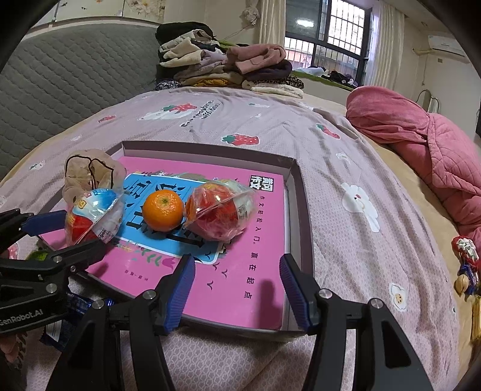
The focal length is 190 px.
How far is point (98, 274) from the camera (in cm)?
12.0
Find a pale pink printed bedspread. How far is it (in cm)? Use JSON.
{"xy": [375, 244], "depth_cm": 16.2}
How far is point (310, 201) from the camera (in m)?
0.223
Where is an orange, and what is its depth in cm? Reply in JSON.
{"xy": [162, 209], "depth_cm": 15.0}
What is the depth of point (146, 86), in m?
0.891
